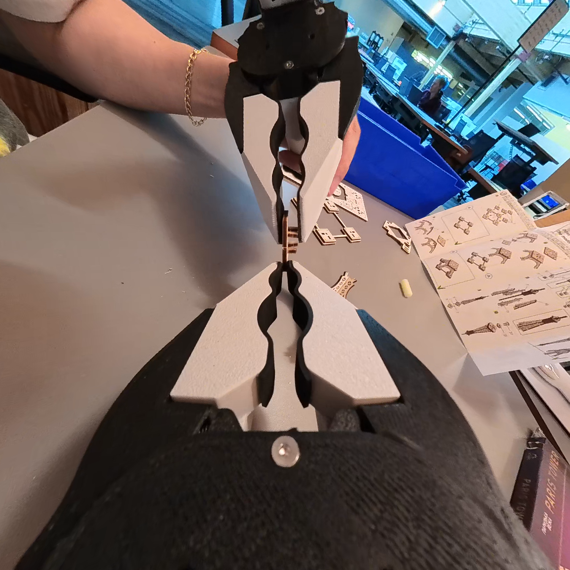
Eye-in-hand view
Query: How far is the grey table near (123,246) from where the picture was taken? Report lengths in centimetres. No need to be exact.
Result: About 18 cm.
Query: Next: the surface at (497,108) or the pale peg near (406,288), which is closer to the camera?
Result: The nearer one is the pale peg near (406,288).
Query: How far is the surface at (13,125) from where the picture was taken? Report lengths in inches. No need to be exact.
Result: 8 in from the camera.
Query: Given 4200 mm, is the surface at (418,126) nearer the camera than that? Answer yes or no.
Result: Yes.
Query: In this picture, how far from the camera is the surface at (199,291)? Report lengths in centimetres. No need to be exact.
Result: 18 cm from the camera.
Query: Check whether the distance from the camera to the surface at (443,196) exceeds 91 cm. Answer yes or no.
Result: No.
